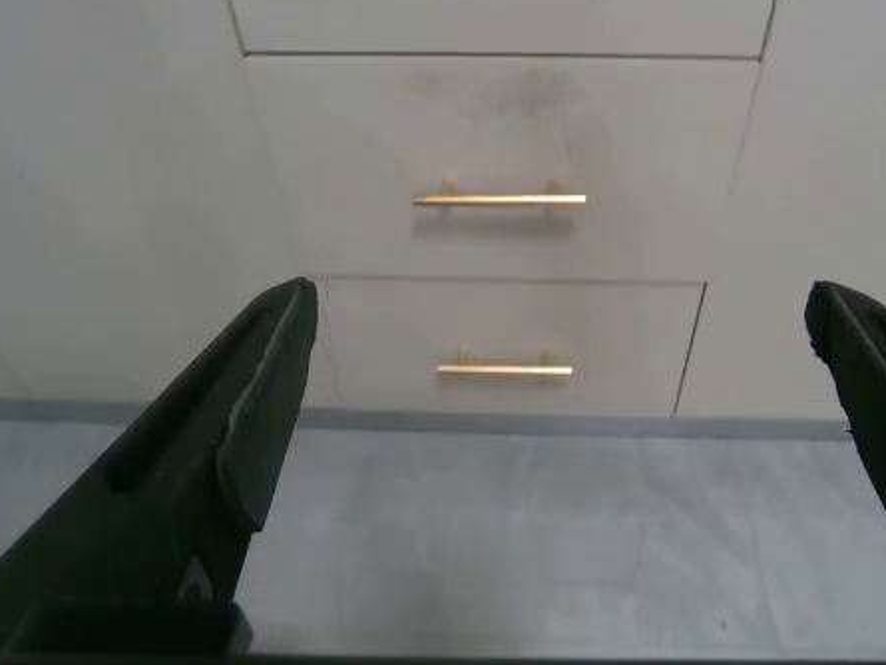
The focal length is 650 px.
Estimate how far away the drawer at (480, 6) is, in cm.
45.9
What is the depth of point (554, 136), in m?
0.518
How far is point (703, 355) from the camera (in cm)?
68.9
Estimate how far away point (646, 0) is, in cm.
44.7
